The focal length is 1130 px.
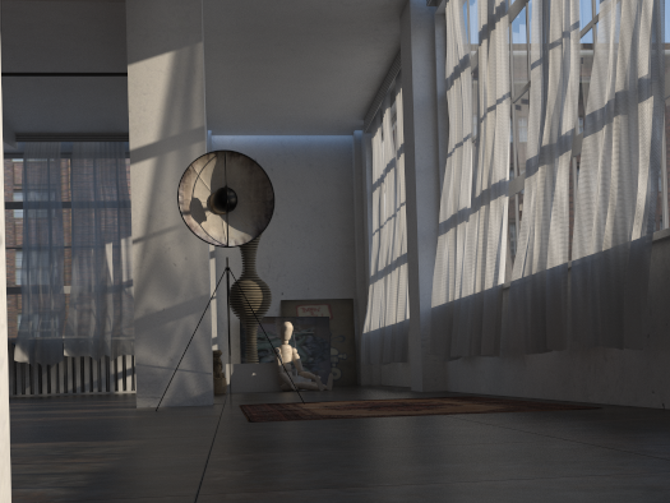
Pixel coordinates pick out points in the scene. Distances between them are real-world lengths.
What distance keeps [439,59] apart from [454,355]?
3.32 metres

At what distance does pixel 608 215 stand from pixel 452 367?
534 centimetres

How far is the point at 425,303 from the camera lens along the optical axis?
36.9 ft

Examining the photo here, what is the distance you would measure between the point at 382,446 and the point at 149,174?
233 inches

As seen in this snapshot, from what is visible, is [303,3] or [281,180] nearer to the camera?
[303,3]

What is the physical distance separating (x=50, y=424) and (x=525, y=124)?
4209 mm

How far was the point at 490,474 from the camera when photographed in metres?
2.45

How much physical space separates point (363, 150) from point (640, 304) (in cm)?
1272

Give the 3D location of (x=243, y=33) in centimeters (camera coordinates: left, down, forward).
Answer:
(100, -237, 1273)

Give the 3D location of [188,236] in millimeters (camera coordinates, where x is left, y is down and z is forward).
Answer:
(1152, -109, 9035)

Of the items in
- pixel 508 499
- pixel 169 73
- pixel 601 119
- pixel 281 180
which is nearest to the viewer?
pixel 508 499

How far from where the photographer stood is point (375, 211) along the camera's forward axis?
641 inches

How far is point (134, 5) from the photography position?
919 cm

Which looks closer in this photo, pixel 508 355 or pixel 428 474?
pixel 428 474

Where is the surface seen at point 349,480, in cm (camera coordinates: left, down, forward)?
(-3, 50, 243)

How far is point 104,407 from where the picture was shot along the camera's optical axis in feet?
30.2

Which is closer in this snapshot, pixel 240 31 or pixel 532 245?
pixel 532 245

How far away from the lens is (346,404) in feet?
25.5

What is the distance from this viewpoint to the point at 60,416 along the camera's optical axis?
24.1ft

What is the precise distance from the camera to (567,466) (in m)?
2.56

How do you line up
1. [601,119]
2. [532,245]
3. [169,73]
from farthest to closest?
[169,73] → [532,245] → [601,119]

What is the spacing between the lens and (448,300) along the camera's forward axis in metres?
10.3

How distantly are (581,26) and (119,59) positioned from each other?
7.74 m
